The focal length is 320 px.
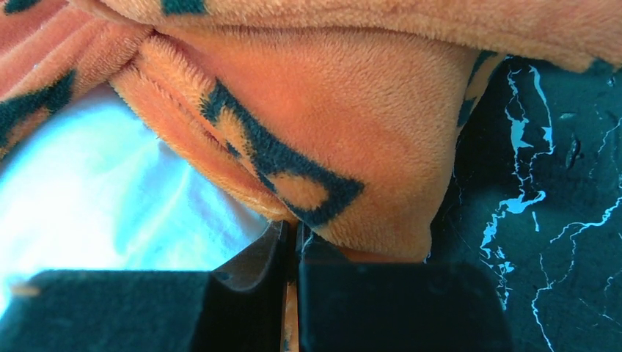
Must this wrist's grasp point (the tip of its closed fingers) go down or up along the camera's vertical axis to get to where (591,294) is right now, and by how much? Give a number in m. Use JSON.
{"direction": "down", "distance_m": 0.042}

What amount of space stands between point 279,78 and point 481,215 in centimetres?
14.3

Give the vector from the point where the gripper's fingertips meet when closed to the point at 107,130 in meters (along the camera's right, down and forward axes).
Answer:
(-0.096, -0.042, 0.011)

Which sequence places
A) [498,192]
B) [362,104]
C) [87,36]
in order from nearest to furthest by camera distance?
[362,104] < [87,36] < [498,192]

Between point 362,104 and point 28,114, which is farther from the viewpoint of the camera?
point 28,114

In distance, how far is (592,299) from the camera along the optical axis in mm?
162

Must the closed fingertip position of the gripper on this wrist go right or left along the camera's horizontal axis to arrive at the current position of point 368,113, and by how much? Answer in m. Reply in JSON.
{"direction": "right", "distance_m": 0.030}

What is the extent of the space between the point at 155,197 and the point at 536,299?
0.215m

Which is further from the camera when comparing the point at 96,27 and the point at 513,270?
the point at 513,270

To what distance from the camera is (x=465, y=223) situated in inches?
7.68

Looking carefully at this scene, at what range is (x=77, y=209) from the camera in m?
0.156

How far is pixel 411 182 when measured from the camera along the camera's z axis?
0.418 ft

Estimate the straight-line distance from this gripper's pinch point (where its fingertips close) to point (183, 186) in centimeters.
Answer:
5.6

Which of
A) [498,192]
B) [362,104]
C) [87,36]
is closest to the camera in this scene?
[362,104]

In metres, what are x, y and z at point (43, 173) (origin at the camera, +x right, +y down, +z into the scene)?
(-0.137, -0.003, 0.161)

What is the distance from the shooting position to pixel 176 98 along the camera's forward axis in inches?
5.74

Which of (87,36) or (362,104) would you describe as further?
(87,36)

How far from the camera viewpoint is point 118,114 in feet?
0.529

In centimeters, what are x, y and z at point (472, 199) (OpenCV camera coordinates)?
(9.6, 1.2, 18.8)

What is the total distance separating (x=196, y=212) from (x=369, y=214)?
0.081m

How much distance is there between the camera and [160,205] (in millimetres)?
154

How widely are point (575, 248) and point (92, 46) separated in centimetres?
25.7

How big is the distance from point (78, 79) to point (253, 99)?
0.094 metres

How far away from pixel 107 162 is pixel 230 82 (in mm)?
81

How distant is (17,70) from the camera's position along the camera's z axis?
6.23 inches

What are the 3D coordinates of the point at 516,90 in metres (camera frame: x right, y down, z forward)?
(0.103, -0.045, 0.159)

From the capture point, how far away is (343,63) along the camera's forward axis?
4.83 inches
